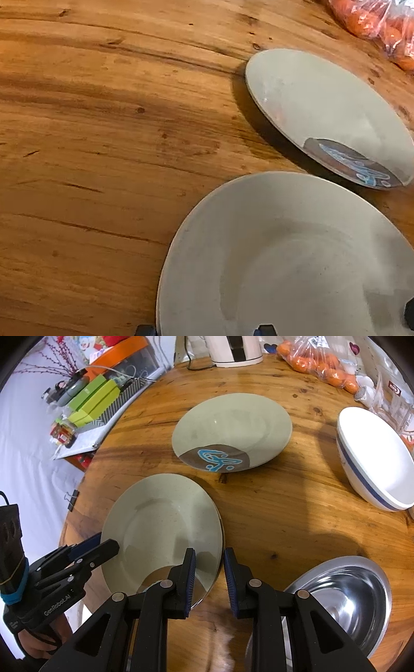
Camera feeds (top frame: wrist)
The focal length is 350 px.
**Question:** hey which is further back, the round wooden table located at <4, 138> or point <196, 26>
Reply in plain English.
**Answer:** Point <196, 26> is the farther one.

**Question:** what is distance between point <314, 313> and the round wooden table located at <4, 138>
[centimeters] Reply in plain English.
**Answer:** About 18.6 centimetres.

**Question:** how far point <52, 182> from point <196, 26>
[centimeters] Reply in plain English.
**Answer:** Estimated: 21.4 centimetres.

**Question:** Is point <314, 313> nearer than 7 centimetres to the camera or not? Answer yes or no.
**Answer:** No.

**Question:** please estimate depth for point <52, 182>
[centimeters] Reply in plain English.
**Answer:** 16.4 centimetres or so.

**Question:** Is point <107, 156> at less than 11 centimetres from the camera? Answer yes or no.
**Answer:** No.

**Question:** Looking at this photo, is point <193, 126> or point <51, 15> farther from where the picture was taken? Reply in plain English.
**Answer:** It's point <51, 15>.

